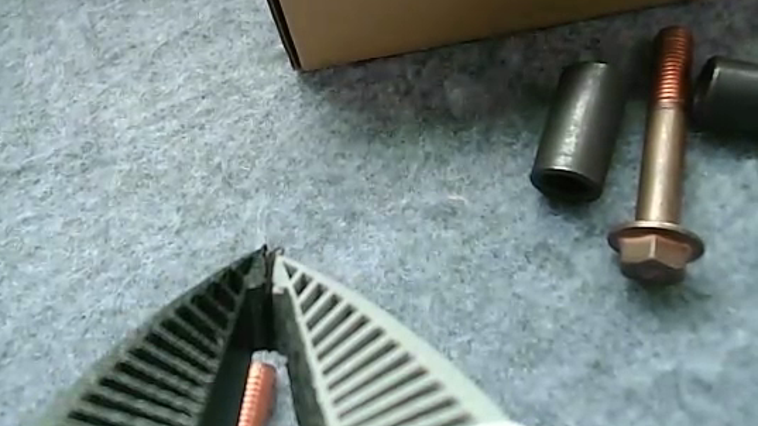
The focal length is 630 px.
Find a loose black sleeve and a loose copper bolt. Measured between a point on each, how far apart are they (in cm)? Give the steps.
Loose black sleeve: at (578, 131), depth ~ 16.3 cm
Loose copper bolt: at (659, 157), depth ~ 16.3 cm
Gap across the image ~ 2.2 cm
Depth gap = 16.3 - 16.3 = 0.0 cm
Distance = sqrt(gap across the image**2 + depth gap**2) = sqrt(2.2**2 + 0.0**2) = 2.2 cm
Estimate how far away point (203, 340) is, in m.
0.102
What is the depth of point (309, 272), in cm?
12.0
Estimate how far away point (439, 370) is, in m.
0.093
